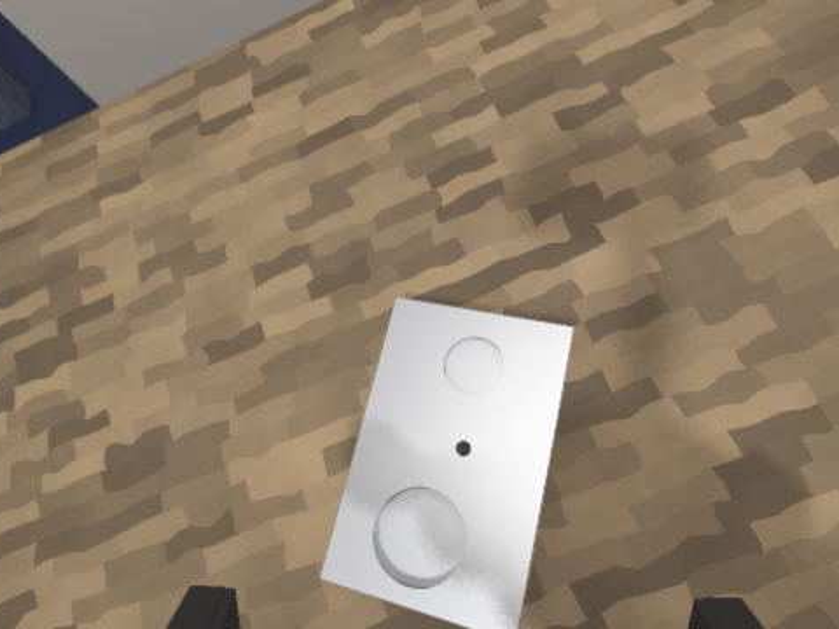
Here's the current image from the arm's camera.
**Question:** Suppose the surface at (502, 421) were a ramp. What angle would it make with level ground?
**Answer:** 0 deg

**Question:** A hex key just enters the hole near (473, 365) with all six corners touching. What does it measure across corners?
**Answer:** 0.9 in

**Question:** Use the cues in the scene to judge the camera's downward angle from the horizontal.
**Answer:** 68 deg

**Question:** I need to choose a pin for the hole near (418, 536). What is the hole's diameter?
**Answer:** 1.3 in

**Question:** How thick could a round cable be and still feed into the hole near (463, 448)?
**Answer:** 0.2 in

